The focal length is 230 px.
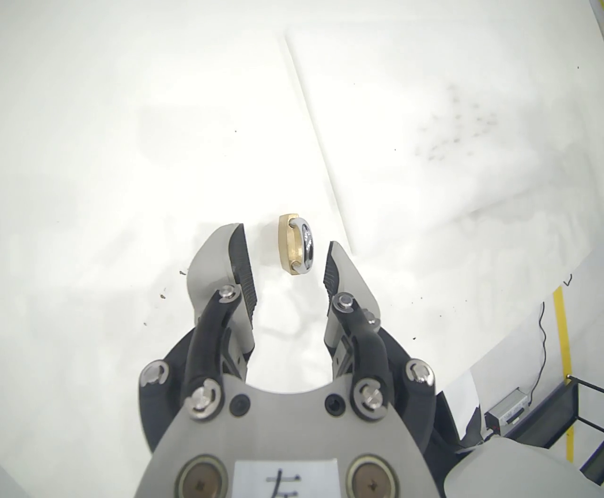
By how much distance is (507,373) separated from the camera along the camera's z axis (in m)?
1.173

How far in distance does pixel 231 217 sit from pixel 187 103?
0.296ft

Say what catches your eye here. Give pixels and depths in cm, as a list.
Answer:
- silver shackle [308,247]: 13.6 cm
- small brass padlock [288,247]: 16.1 cm

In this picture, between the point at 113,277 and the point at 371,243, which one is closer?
the point at 113,277

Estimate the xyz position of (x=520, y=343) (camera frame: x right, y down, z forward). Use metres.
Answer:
(1.290, 0.537, 1.190)

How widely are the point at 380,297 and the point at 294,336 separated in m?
0.091

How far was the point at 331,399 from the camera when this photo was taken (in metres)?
0.062

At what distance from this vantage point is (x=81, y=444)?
16.9 cm

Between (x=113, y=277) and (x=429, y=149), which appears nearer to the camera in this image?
(x=113, y=277)

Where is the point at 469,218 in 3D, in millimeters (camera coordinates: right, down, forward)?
(190, -33, 237)

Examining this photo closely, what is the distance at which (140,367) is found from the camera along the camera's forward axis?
17.6 centimetres

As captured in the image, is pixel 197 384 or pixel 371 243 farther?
pixel 371 243

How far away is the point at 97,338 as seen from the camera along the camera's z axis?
0.166 meters

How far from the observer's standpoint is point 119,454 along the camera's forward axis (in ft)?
0.584

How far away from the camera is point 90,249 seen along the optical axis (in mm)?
159

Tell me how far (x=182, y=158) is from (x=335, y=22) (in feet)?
0.575

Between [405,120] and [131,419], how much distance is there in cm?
35.7

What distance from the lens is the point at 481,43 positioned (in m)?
0.219
